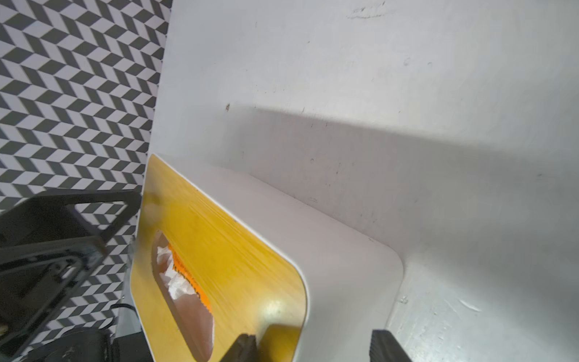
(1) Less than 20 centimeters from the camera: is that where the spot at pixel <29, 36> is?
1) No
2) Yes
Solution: 1
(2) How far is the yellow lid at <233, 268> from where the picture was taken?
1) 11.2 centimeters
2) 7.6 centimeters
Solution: 1
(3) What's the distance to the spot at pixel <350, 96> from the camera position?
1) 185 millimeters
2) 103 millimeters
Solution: 1
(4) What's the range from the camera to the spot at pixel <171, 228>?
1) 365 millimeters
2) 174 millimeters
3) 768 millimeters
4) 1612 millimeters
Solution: 2
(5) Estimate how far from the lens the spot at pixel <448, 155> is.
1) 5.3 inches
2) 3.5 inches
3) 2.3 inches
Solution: 1
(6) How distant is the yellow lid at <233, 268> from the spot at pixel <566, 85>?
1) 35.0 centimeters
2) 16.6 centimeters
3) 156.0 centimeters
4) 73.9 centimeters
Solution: 2
